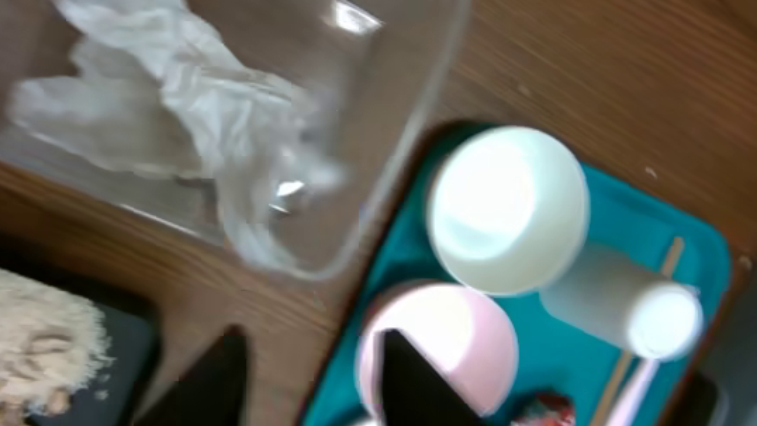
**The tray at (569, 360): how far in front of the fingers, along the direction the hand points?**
8.7 inches more.

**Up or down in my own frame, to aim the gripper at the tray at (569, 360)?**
Go down.

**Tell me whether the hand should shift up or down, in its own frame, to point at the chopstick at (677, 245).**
You'd move down.

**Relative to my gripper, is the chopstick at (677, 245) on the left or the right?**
It's right for the chopstick at (677, 245).

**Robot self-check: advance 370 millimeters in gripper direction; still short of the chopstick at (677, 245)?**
no

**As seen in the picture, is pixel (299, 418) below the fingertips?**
Yes.

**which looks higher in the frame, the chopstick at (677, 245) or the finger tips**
The chopstick at (677, 245) is higher in the frame.

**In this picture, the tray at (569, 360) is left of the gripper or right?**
Right.

